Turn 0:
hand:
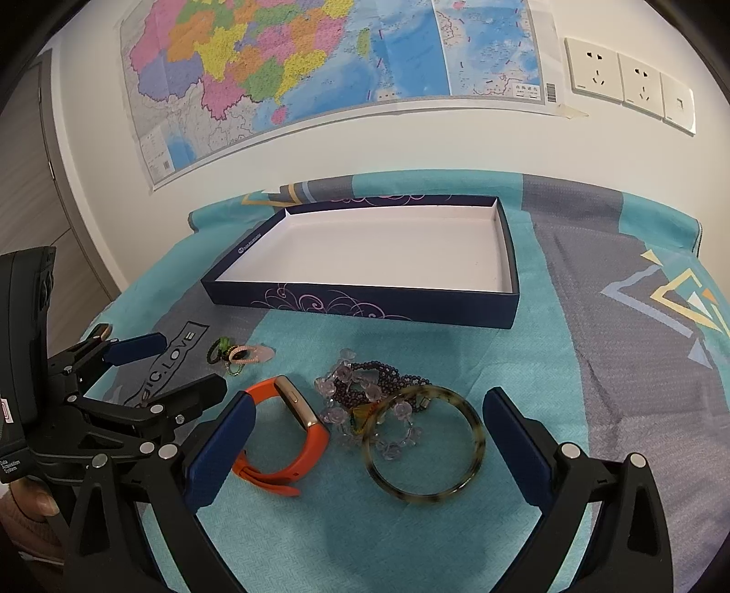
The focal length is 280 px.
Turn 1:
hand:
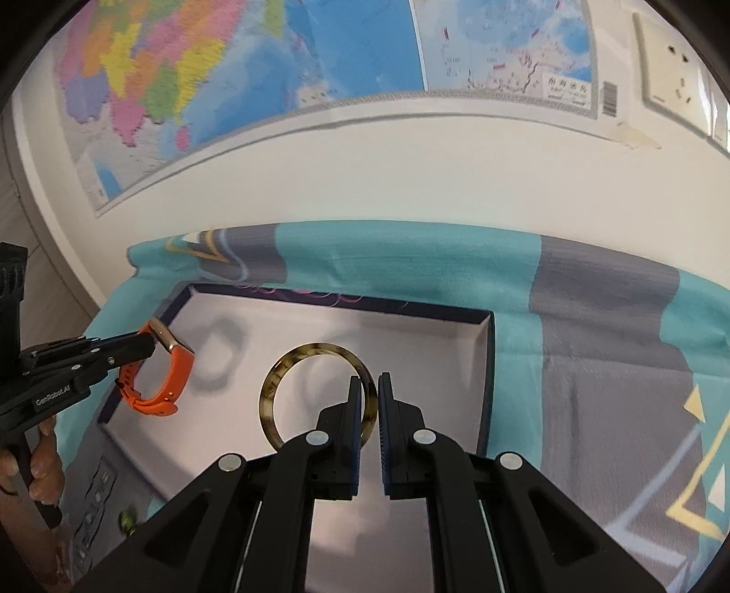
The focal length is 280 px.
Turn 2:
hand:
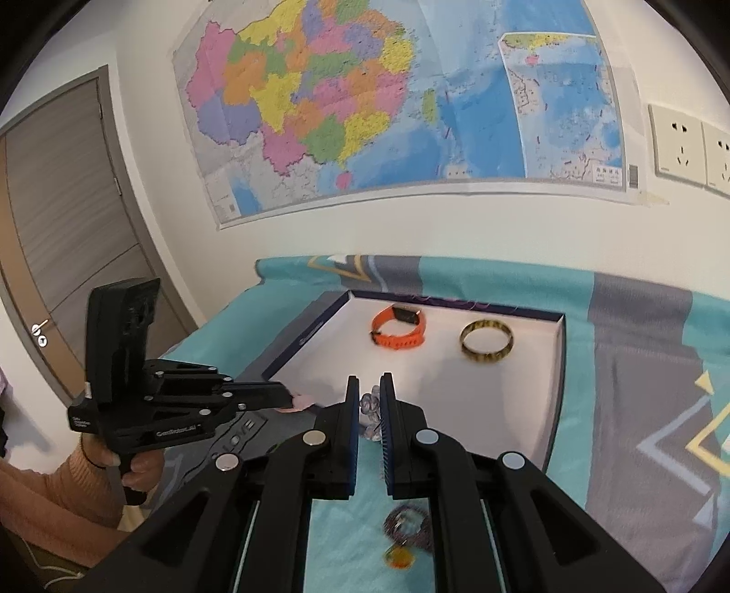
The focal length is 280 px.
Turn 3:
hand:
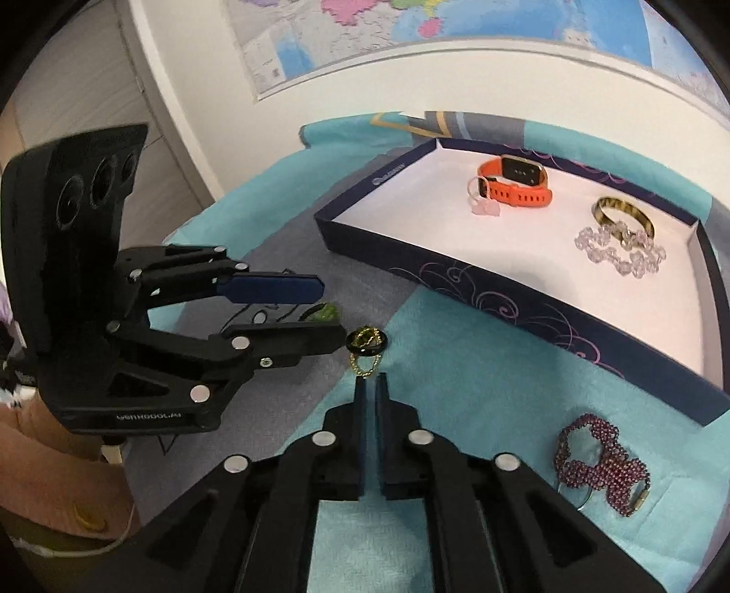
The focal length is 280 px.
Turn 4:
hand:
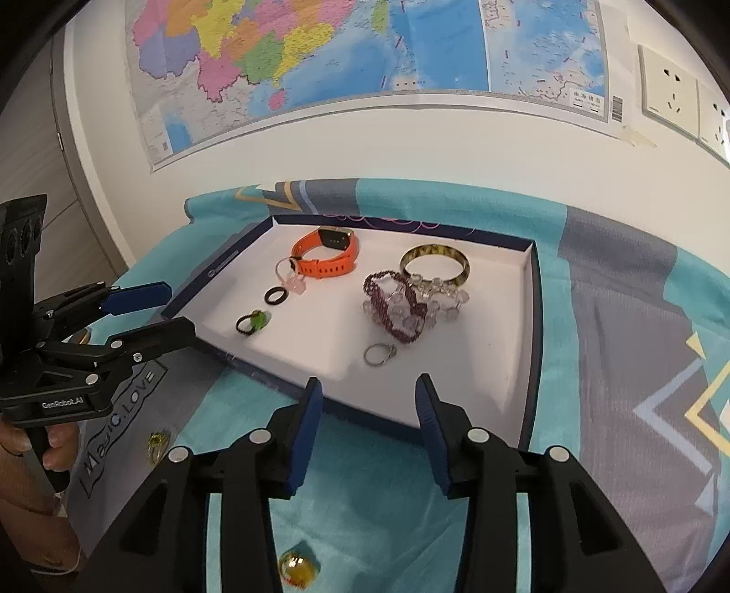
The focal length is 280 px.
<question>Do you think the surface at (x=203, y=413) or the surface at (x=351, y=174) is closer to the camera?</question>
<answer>The surface at (x=203, y=413).</answer>
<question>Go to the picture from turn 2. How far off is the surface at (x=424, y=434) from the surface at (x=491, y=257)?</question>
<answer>34.1 cm or so.</answer>
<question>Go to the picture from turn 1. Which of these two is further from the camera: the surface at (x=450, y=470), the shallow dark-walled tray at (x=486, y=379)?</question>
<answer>That's the shallow dark-walled tray at (x=486, y=379).</answer>
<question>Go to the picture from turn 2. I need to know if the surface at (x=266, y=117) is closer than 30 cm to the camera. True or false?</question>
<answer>False.</answer>
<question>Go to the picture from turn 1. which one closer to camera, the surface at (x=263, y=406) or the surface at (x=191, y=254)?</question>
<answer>Should be the surface at (x=263, y=406).</answer>
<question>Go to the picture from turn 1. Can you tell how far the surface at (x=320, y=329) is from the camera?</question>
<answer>Depth: 21.9 cm.</answer>
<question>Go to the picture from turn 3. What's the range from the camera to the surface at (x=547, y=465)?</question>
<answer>Roughly 8.7 cm from the viewpoint.</answer>
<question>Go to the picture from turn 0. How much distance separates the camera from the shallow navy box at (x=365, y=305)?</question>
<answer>The camera is 20.7 cm from the shallow navy box at (x=365, y=305).</answer>
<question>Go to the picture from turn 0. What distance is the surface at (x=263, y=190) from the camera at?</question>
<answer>Roughly 46.8 cm from the viewpoint.</answer>
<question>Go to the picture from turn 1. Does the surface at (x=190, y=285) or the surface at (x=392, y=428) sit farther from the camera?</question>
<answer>The surface at (x=190, y=285) is the farther one.</answer>
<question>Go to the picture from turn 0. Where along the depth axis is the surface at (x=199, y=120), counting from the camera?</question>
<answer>It's roughly 39.8 cm from the lens.</answer>
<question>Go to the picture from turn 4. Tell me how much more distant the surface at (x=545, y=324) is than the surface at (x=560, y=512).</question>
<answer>By about 14.1 cm.</answer>
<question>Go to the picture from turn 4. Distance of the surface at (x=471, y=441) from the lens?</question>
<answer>7.3 cm or so.</answer>
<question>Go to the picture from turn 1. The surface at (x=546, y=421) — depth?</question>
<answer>Looks like 13.9 cm.</answer>
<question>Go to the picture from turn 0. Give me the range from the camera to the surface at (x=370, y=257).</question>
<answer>Around 28.0 cm.</answer>
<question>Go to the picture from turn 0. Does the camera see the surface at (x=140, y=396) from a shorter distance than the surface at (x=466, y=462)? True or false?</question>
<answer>False.</answer>
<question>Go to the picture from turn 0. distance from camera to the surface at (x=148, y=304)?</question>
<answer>I'd estimate 32.0 cm.</answer>
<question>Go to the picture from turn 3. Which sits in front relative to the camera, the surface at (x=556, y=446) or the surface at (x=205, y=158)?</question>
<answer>The surface at (x=556, y=446) is in front.</answer>
